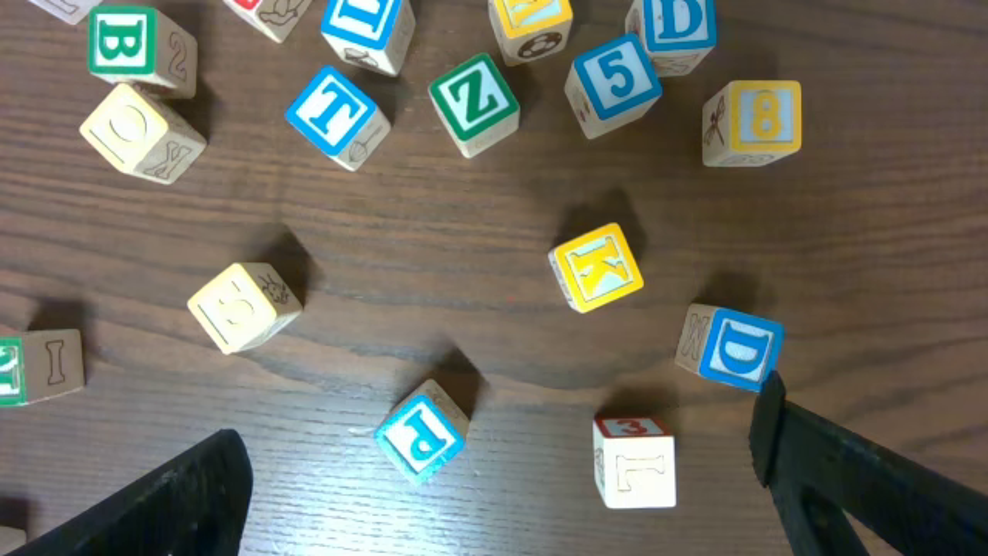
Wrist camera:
Input: Across, is the yellow block at (595,267) bigger than 1.7 cm?
(1) Yes
(2) No
Output: (1) Yes
Input: What depth does the camera see the green block at (121,23) at?
(1) 21.7 cm
(2) 40.9 cm
Output: (1) 21.7 cm
Input: What's the grasp width for the cube at (244,306)?
(1) 3.9 cm
(2) 1.7 cm
(3) 2.6 cm
Output: (1) 3.9 cm
